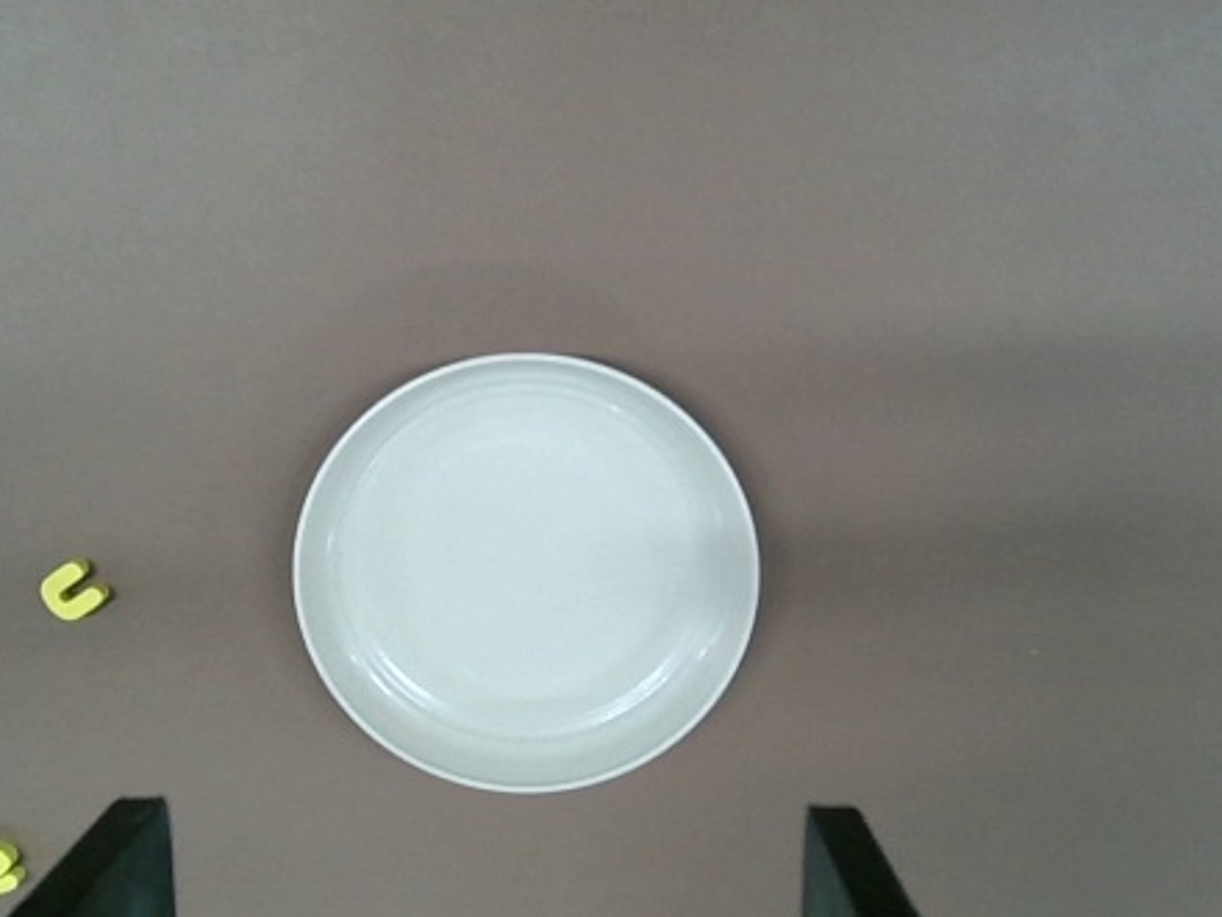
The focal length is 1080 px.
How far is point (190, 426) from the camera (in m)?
0.468
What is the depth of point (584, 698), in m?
0.491
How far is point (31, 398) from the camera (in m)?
0.465
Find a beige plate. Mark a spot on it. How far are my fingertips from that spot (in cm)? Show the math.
Where the fingertips would meet: pixel (497, 829), depth ~ 16.4 cm
Beige plate: pixel (529, 573), depth ~ 47.9 cm
Ahead = object depth - fingertip depth = 47.9 - 16.4 = 31.5 cm
Right of the fingertips ~ -0.7 cm
Down from the fingertips ~ 0.1 cm
Distance = sqrt(ahead**2 + right**2 + down**2) = sqrt(31.5**2 + (-0.7)**2 + 0.1**2) = 31.5 cm
